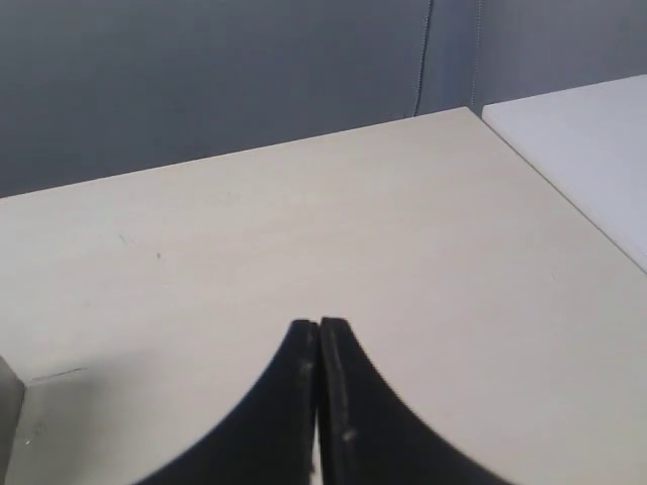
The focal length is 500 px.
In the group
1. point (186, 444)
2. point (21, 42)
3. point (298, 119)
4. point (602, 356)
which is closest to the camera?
point (186, 444)

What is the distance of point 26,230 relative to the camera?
58.2 centimetres

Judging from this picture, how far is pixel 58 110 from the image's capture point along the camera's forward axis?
86.8 centimetres

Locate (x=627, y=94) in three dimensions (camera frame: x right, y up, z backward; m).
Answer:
(0.434, 0.181, -0.716)

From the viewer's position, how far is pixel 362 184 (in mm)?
605

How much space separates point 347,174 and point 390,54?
39.4 cm

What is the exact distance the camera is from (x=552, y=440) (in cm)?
35.4

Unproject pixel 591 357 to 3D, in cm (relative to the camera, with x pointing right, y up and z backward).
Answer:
(21.5, -10.8, -40.1)

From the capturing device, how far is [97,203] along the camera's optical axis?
0.613 metres

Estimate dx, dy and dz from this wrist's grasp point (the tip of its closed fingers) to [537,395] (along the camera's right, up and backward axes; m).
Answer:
(0.163, -0.099, -0.260)

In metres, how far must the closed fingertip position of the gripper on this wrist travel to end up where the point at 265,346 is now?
0.325

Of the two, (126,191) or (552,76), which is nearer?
(126,191)

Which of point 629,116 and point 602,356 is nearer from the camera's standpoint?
point 602,356

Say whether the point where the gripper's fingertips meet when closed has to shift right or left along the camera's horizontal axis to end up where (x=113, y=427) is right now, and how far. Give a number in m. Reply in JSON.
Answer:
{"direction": "left", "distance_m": 0.159}

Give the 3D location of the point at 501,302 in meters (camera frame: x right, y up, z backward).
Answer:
(0.161, -0.073, -0.450)

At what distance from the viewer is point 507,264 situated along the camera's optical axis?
48.6 cm

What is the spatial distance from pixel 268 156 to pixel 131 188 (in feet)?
0.585

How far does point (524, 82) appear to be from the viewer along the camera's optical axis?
0.887 meters

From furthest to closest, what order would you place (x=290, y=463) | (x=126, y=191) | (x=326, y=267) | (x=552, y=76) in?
(x=552, y=76), (x=126, y=191), (x=326, y=267), (x=290, y=463)

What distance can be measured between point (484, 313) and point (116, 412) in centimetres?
31.6

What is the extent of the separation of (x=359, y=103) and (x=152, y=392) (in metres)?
0.701

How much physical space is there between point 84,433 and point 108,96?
64.4 cm

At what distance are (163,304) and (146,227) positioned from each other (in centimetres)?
12.7

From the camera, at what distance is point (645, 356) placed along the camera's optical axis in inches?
15.69

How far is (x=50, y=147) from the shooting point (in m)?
0.906

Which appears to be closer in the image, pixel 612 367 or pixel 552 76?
pixel 612 367

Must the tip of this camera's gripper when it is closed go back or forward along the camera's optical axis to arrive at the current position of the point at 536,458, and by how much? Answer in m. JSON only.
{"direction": "forward", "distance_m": 0.225}
